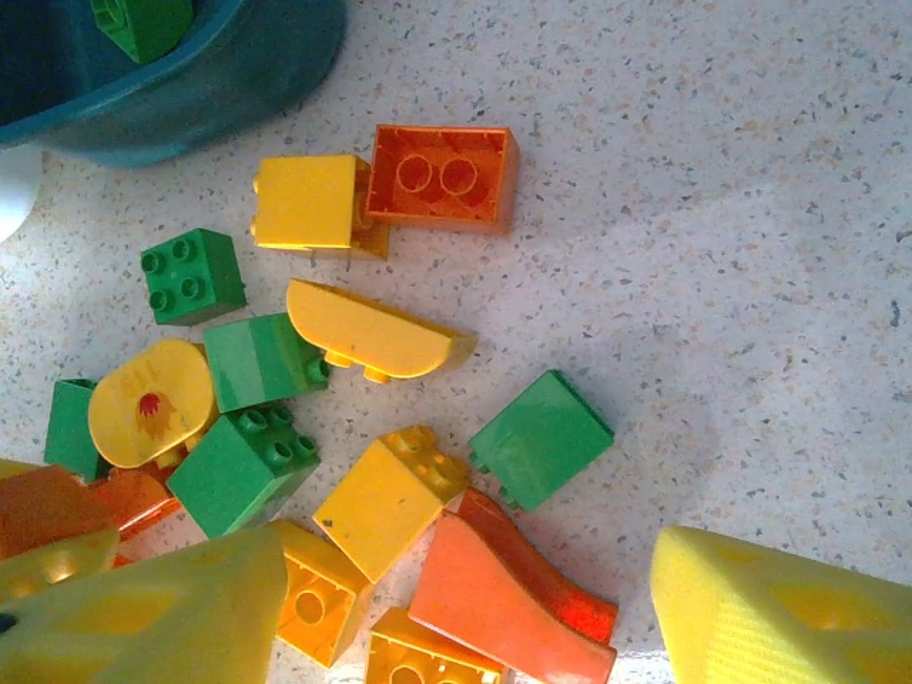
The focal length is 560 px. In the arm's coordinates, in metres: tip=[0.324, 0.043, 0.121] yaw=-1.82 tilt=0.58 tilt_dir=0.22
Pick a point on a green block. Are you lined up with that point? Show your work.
Green block: at (549, 433)
Going straight down, the gripper lands at: (546, 465)
Error right in the image ≈ 0.001 m
Error up in the image ≈ 0.011 m
Image right, in the arm's axes = (cos(yaw), sin(yaw)) = (cos(-1.82), sin(-1.82)) = (-0.247, -0.969)
Image up, in the arm's axes = (-sin(yaw), cos(yaw)) = (0.969, -0.247)
Move = error right × image right + error up × image up = 0.001 × (-0.247, -0.969) + 0.011 × (0.969, -0.247) = (0.010, -0.004) m
Goal = tip + move = (0.324, 0.043) + (0.010, -0.004) = (0.334, 0.039) m
Distance to move = √(0.010² + (-0.004)²) = 0.011 m
Lined up (within 0.02 m)? 0.011 < 0.02, so yes
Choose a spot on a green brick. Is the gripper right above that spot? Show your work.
Green brick: at (251, 462)
Going straight down, the gripper lands at: (546, 465)
Error right in the image ≈ -0.102 m
Error up in the image ≈ 0.000 m
Image right, in the arm's axes = (cos(yaw), sin(yaw)) = (cos(-1.82), sin(-1.82)) = (-0.247, -0.969)
Image up, in the arm's axes = (-sin(yaw), cos(yaw)) = (0.969, -0.247)
Move = error right × image right + error up × image up = -0.102 × (-0.247, -0.969) + 0.000 × (0.969, -0.247) = (0.025, 0.099) m
Goal = tip + move = (0.324, 0.043) + (0.025, 0.099) = (0.349, 0.142) m
Distance to move = √(0.025² + 0.099²) = 0.102 m
Lined up (within 0.02 m)? 0.102 ≥ 0.02, so no
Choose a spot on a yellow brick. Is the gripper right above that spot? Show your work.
Yellow brick: at (401, 483)
Going straight down, the gripper lands at: (546, 465)
Error right in the image ≈ -0.044 m
Error up in the image ≈ -0.005 m
Image right, in the arm's axes = (cos(yaw), sin(yaw)) = (cos(-1.82), sin(-1.82)) = (-0.247, -0.969)
Image up, in the arm's axes = (-sin(yaw), cos(yaw)) = (0.969, -0.247)
Move = error right × image right + error up × image up = -0.044 × (-0.247, -0.969) + (-0.005) × (0.969, -0.247) = (0.006, 0.044) m
Goal = tip + move = (0.324, 0.043) + (0.006, 0.044) = (0.330, 0.087) m
Distance to move = √(0.006² + 0.044²) = 0.044 m
Lined up (within 0.02 m)? 0.044 ≥ 0.02, so no
